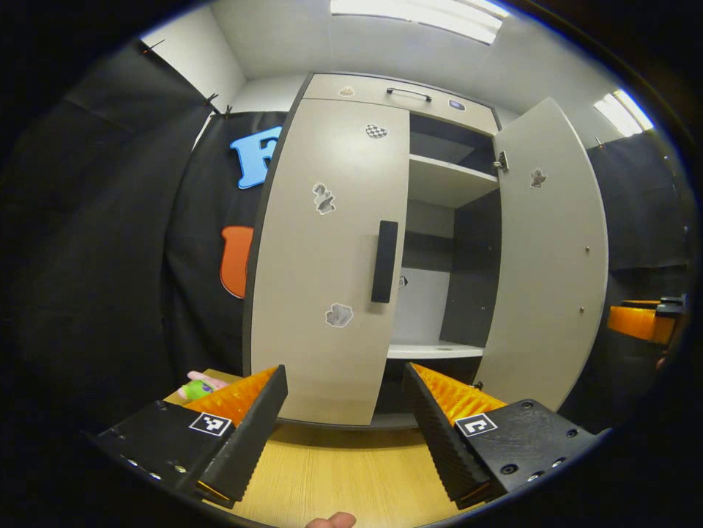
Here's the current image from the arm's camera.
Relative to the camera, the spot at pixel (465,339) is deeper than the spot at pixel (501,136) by six inches.
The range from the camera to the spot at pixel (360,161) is sixteen inches.
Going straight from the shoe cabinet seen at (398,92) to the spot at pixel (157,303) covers forty-two inches.
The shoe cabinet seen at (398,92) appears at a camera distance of sixteen inches.
